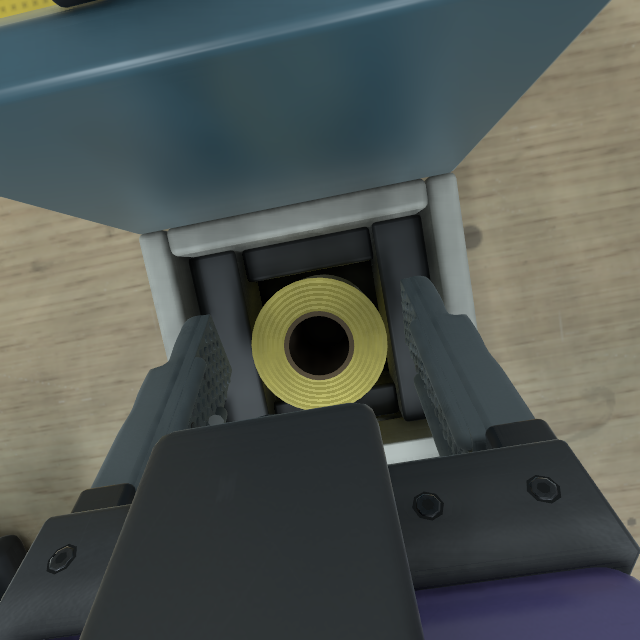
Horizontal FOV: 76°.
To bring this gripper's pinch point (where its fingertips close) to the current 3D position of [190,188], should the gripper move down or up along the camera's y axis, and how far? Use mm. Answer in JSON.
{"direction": "up", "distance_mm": 40}

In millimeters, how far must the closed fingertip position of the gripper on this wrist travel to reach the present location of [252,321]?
46

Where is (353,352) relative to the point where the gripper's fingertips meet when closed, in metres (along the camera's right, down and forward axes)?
(0.017, 0.011, 0.010)

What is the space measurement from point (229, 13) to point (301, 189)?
3.26 inches

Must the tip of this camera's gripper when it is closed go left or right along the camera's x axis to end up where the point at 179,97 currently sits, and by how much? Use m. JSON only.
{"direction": "left", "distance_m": 0.020}

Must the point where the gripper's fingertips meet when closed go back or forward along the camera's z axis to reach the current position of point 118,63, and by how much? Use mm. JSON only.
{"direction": "back", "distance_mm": 101}

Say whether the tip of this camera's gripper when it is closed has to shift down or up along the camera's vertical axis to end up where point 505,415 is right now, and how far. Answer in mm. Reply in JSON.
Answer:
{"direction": "down", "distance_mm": 18}

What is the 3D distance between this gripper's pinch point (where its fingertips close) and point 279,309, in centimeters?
1.7

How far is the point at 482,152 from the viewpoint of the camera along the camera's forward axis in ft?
0.726

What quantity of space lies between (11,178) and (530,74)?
0.110 metres

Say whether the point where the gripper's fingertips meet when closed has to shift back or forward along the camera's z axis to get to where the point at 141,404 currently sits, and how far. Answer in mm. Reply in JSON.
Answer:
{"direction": "back", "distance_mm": 44}

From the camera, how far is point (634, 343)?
0.759 ft

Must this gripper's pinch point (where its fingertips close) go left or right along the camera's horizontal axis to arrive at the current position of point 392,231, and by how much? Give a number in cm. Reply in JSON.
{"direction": "right", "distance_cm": 3.5}

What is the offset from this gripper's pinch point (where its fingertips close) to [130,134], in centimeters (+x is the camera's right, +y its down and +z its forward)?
(-3.2, -3.8, -8.1)

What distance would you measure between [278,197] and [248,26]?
0.288ft

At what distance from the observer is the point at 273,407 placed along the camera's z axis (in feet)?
0.675

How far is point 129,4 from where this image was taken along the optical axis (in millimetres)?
57

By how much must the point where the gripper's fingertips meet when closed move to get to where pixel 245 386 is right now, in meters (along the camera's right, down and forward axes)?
(-0.031, 0.028, 0.032)

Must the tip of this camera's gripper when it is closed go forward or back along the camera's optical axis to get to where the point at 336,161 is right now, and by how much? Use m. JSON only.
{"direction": "back", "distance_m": 0.043}

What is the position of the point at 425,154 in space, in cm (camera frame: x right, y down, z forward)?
(3.2, -5.0, 12.4)
